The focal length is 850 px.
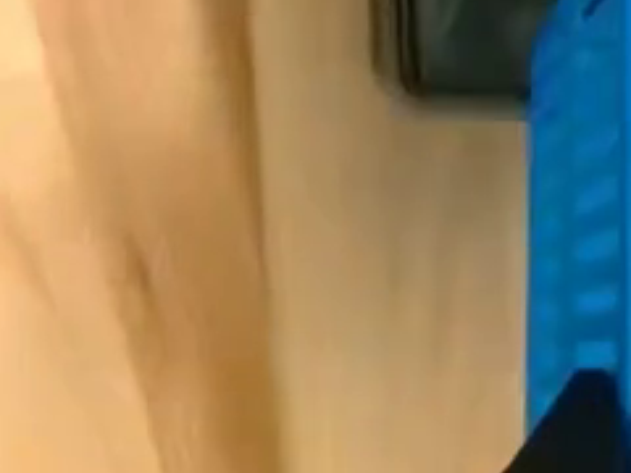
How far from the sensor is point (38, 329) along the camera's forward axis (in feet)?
0.895

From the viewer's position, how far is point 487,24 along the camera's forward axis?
0.264m

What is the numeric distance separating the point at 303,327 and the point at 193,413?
0.056 metres

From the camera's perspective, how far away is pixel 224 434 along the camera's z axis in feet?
0.950

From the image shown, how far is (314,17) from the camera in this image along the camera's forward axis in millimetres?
255

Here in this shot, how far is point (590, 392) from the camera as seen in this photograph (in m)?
0.091

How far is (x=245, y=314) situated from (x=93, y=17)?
102 mm

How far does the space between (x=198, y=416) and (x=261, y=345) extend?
0.098ft

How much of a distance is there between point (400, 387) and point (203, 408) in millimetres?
66

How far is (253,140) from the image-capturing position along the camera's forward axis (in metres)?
0.294

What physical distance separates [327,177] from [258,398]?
3.27 inches

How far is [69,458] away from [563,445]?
0.224 meters

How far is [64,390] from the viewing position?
27.5 cm

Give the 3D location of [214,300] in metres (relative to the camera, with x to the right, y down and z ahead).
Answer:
(-0.031, 0.021, 0.289)

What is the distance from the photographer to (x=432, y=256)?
26.7 cm

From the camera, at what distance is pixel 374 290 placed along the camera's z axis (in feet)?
0.859

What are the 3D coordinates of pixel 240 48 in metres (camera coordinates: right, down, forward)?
(-0.022, -0.061, 0.292)

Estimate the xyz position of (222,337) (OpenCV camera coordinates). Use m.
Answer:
(-0.028, 0.033, 0.290)
